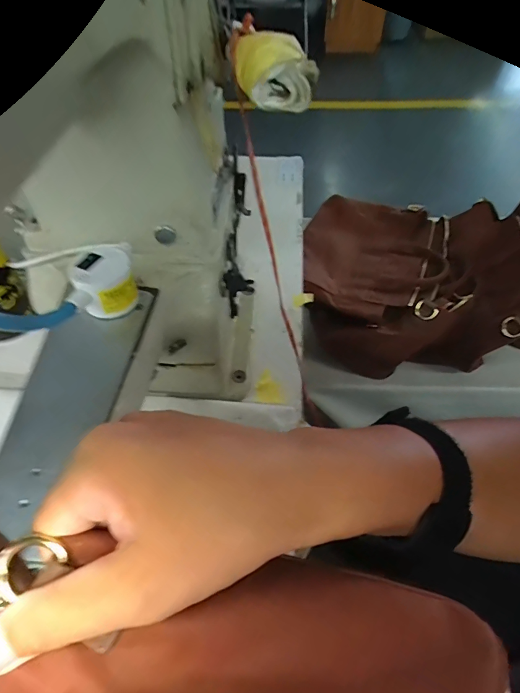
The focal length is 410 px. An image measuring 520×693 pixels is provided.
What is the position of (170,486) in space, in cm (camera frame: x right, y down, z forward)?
(-3.3, 5.2, 15.4)

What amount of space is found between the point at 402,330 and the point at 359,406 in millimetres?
158

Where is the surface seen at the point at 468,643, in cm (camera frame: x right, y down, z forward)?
(7.6, 10.9, 15.1)

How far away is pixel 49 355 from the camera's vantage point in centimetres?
25.0

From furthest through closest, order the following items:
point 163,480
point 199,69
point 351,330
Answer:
point 351,330
point 199,69
point 163,480

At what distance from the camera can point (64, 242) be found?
0.971 ft

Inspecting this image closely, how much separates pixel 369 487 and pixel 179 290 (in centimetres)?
19.2

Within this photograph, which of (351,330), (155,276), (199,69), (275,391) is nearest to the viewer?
(199,69)

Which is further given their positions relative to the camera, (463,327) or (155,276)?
(463,327)

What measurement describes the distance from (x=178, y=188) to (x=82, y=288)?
87 mm

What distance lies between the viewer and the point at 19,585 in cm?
16.8

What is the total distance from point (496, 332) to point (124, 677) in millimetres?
560

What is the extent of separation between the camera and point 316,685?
0.495 ft

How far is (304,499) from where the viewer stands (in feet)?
0.550

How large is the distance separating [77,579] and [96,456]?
0.143 feet

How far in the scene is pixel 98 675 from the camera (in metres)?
0.156

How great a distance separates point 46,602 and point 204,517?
6.2 cm

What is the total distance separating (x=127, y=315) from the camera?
0.895 ft

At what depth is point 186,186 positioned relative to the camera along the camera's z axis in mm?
262

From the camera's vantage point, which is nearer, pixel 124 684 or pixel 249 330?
pixel 124 684

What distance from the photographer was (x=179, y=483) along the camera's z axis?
0.509ft

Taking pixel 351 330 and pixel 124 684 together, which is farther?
pixel 351 330

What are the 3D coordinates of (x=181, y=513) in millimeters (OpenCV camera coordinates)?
(-29, 61, 151)
